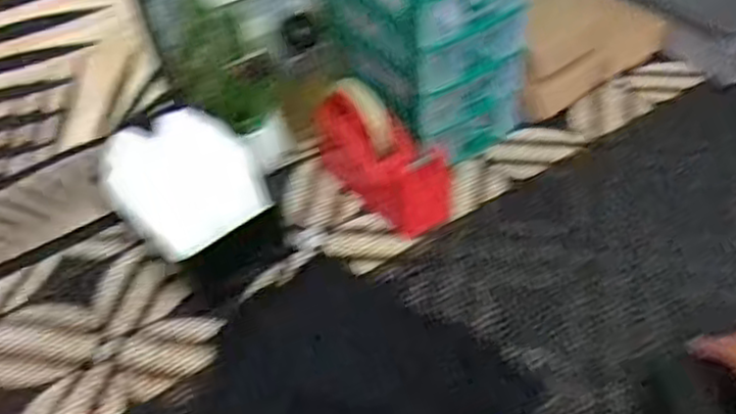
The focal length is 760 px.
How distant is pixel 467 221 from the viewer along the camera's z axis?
749 mm

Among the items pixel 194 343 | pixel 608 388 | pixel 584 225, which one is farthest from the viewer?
pixel 584 225

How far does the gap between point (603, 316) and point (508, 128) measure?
0.256 metres

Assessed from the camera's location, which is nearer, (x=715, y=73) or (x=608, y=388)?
(x=608, y=388)

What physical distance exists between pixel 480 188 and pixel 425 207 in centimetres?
6.9

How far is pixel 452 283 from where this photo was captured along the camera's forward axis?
2.249 ft

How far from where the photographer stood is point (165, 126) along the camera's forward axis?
69.2 cm

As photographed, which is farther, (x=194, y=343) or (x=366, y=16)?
(x=366, y=16)

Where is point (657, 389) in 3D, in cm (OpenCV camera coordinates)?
(21.3, 13.4, 55.0)

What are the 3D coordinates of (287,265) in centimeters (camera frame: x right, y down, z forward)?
(-7.5, 5.4, 70.2)

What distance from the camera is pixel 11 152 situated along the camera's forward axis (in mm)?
697

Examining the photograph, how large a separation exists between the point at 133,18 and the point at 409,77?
10.40 inches

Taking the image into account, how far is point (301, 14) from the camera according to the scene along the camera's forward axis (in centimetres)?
79.0

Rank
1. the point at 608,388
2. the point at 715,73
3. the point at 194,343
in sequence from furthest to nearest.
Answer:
the point at 715,73 > the point at 194,343 > the point at 608,388

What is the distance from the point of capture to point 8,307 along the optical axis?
0.706 m

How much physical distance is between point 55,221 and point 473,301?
0.421 m

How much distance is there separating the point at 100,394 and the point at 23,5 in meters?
0.335

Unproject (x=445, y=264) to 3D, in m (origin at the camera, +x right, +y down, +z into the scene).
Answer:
(0.073, 0.054, 0.710)

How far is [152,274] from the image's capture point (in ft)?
2.362

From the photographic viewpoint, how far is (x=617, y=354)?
59.7cm

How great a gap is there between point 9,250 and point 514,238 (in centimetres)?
49.3

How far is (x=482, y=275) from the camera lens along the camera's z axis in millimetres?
689

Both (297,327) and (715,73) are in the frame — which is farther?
(715,73)
